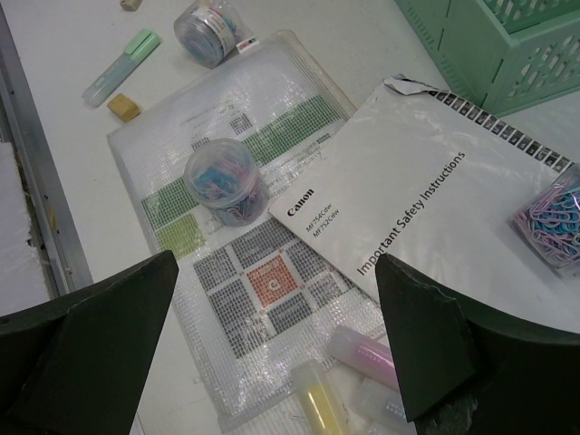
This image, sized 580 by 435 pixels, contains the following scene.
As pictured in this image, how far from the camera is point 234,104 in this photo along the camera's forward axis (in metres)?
0.38

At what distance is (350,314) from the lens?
0.28m

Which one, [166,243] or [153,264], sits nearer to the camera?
[153,264]

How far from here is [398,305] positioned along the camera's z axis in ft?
0.40

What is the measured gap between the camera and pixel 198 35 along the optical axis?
373 mm

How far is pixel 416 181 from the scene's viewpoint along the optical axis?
0.961ft

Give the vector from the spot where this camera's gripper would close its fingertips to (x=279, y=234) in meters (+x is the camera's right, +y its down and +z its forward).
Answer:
(-0.003, -0.006, 0.162)

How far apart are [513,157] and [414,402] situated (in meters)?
0.25

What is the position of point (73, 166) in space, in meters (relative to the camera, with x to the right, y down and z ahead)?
(-0.241, -0.063, 0.392)

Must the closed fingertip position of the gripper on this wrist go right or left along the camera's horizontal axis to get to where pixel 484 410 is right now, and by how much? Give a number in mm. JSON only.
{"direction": "right", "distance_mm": 45}

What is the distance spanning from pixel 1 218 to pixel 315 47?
1.278ft

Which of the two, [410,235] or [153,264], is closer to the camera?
[153,264]

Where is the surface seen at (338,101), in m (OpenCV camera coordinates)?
(0.048, -0.121, 0.352)

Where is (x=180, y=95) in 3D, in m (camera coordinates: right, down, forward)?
(-0.123, -0.143, 0.397)

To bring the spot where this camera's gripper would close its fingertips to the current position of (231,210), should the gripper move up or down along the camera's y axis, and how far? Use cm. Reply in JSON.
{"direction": "up", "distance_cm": 2.7}

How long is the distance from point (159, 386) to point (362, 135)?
27.2 centimetres

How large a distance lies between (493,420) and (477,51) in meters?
0.29

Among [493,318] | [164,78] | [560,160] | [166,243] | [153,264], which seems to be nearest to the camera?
[493,318]

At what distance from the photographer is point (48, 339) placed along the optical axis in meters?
0.07

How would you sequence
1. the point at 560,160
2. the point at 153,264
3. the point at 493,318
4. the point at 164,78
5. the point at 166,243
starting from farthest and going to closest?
the point at 164,78 > the point at 166,243 > the point at 560,160 > the point at 153,264 > the point at 493,318

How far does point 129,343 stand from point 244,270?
0.20 metres

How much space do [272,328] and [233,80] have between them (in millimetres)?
268

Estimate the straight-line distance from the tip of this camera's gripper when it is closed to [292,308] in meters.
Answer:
0.15

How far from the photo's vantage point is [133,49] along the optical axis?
16.65 inches

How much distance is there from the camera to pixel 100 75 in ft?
1.39

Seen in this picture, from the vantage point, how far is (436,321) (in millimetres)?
91
